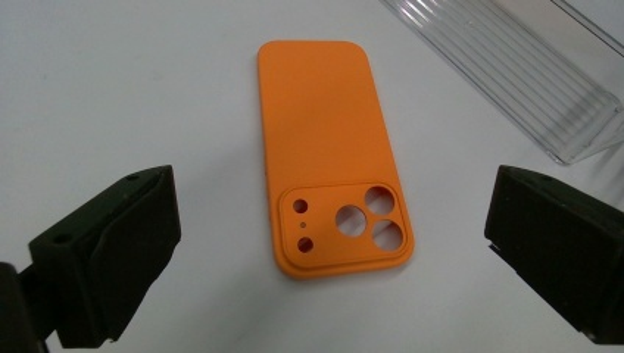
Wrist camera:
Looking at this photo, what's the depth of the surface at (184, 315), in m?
The surface at (184, 315) sits about 0.152 meters away.
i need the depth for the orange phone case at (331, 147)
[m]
About 0.185 meters.
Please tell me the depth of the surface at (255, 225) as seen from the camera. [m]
The depth is 0.174 meters.
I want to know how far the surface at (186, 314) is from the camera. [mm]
Around 152 millimeters.
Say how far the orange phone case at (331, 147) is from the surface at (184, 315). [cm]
Somewhere around 11.5 centimeters.
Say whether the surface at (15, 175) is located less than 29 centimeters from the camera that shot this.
yes
